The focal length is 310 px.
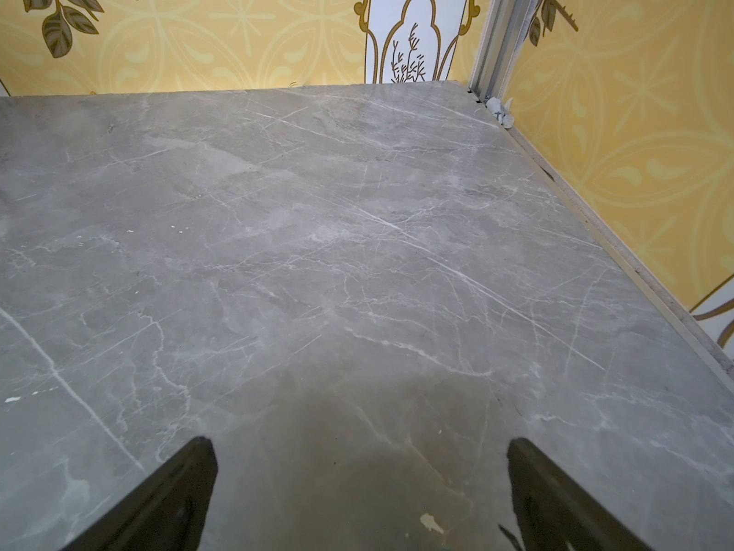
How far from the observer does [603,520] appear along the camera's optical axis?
6.6 cm

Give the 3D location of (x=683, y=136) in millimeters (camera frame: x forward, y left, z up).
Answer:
(263, -256, 106)

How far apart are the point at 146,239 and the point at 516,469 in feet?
0.819

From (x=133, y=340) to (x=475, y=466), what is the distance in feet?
0.633

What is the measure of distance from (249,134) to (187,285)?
0.182 m

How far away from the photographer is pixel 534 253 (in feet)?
0.786

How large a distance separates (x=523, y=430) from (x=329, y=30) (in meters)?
0.449

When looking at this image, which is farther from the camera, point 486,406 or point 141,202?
point 141,202

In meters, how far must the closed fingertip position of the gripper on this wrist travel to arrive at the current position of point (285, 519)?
0.066

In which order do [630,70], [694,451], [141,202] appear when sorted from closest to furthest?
[694,451], [141,202], [630,70]

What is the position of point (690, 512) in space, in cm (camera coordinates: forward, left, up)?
(14.8, -14.7, -10.1)

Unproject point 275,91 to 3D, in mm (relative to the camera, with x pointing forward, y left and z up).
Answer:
(377, 113, 211)

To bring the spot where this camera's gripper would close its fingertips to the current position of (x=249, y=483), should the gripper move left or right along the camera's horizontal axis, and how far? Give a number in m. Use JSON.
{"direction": "left", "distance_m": 0.049}

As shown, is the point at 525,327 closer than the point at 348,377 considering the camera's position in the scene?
No

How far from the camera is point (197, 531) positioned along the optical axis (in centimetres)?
8.6

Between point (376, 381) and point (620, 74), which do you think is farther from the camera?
point (620, 74)

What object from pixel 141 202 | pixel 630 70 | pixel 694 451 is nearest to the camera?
pixel 694 451

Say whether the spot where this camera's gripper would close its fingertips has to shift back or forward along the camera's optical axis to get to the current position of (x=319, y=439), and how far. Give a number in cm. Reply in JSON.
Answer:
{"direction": "forward", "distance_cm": 5.5}

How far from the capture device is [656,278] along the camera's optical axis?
29.4cm

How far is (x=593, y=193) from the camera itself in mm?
346

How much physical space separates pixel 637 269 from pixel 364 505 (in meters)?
0.316

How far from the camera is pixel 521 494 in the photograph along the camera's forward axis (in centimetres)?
8.9

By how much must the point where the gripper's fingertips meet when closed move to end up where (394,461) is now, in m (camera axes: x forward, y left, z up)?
(0.053, -0.016, -0.032)

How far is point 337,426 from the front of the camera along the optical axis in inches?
6.08

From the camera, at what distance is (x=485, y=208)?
26.8 centimetres

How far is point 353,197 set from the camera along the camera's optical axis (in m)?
0.264

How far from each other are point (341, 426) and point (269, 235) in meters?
0.137
